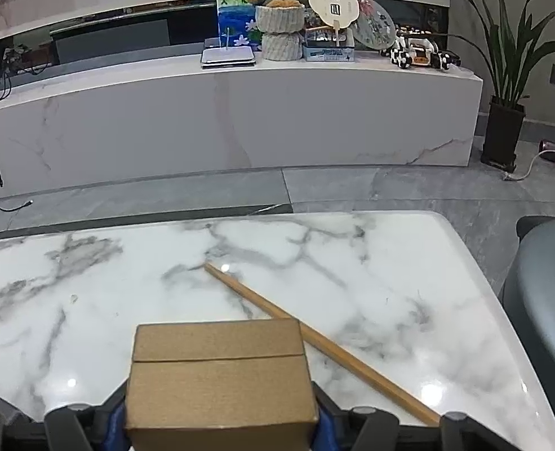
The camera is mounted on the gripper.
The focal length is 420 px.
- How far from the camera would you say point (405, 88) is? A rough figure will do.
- About 113 cm
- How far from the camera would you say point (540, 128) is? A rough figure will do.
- About 149 cm
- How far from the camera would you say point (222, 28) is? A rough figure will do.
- About 121 cm
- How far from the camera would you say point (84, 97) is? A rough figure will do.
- About 103 cm
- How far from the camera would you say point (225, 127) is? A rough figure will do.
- About 114 cm
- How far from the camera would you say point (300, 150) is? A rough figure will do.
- About 121 cm
